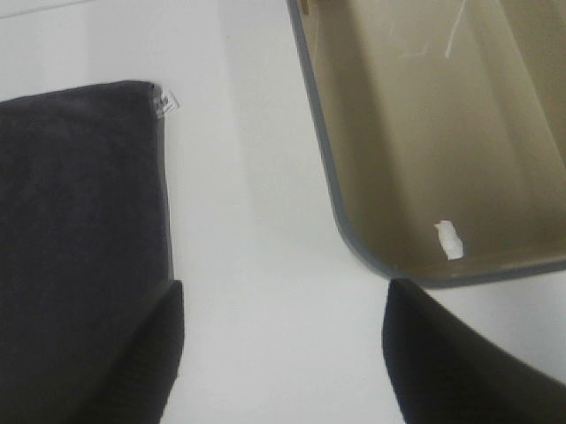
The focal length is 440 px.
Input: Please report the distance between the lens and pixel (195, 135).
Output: Approximately 42.5 cm.
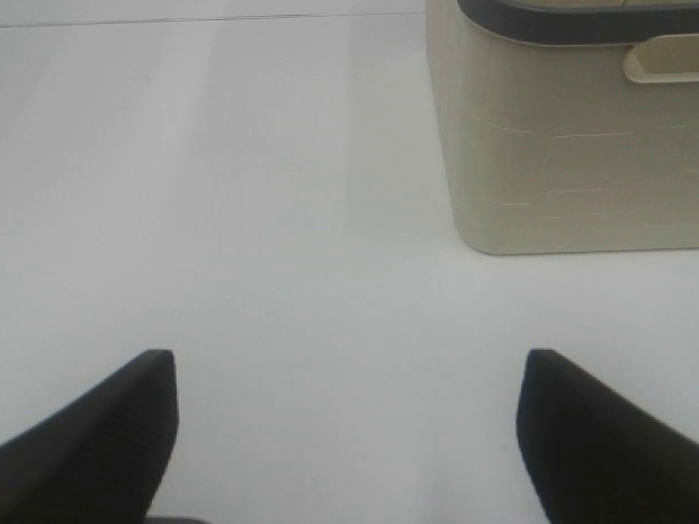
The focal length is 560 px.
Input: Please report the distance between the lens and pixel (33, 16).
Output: Approximately 62.2 cm.
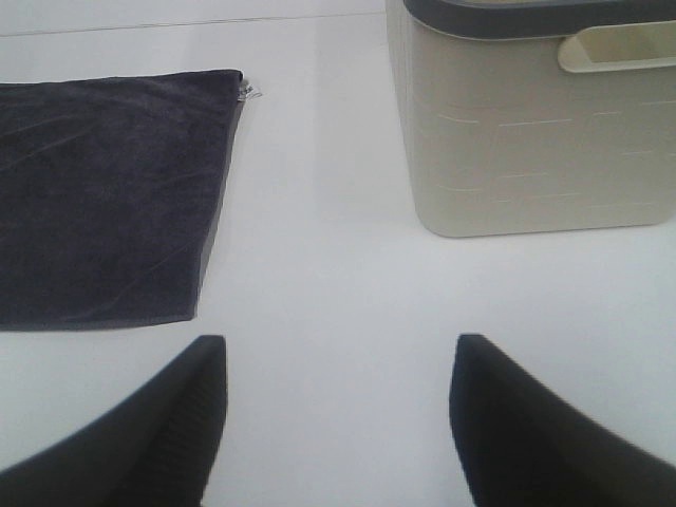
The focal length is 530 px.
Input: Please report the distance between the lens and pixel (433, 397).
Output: Approximately 31.5 cm.
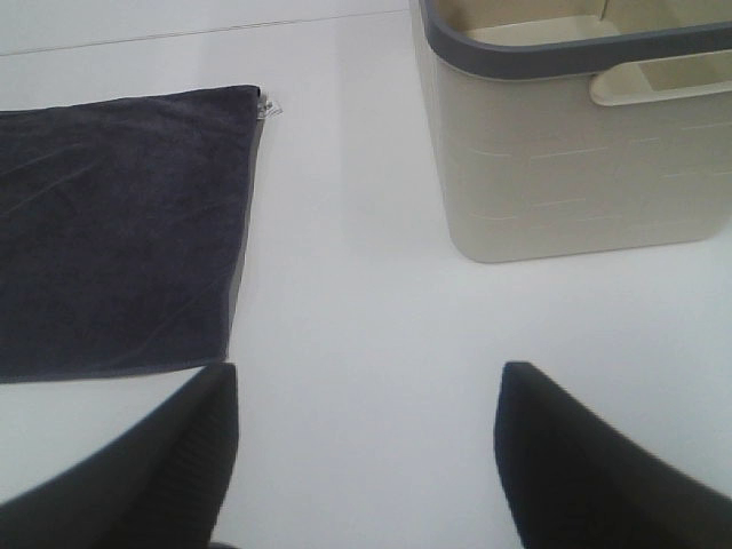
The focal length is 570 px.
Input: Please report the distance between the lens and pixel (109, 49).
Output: Approximately 61.6 cm.
